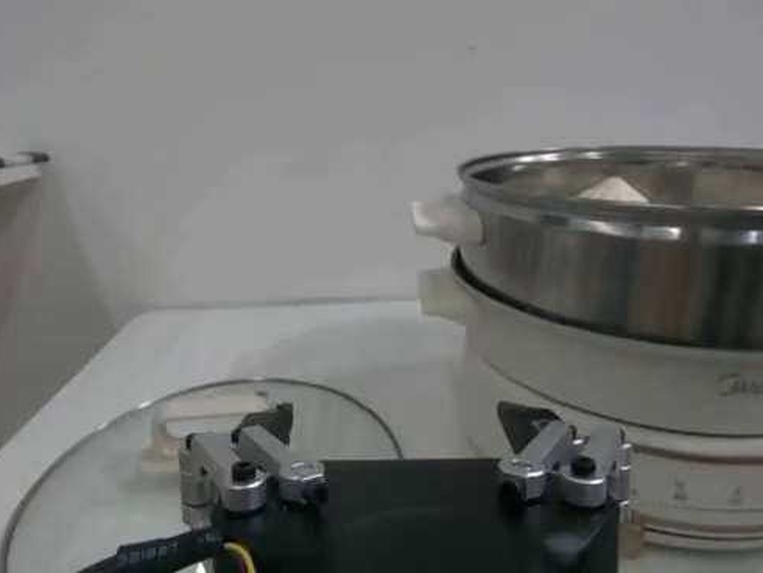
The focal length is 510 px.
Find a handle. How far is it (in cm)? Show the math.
Pixel: (447, 220)
Edges: (413, 220), (480, 220)
Span in pixels = 480 - 413 = 67 px
Actual span ≈ 4.6 cm
Depth = focal length * actual span / span in pixels = 510 * 4.6 / 67 = 35.0 cm
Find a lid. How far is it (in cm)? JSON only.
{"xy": [101, 502], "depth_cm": 37.5}
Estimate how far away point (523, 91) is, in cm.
62.7
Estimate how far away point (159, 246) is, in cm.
69.9
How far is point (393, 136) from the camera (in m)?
0.648
